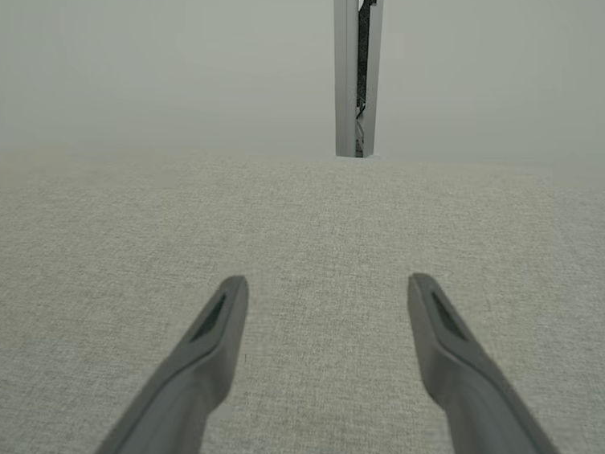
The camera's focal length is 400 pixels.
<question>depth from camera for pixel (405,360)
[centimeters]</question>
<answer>Around 18.0 cm.</answer>
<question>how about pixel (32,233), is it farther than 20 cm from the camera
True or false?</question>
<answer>True.</answer>
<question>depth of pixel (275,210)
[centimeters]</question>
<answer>Pixel (275,210) sits about 29.7 cm away.</answer>
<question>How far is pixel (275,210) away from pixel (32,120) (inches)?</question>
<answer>Just about 28.0 in.</answer>
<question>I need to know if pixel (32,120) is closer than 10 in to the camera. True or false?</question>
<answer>False.</answer>
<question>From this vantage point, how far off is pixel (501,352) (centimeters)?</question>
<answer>I'd say 18.1 cm.</answer>
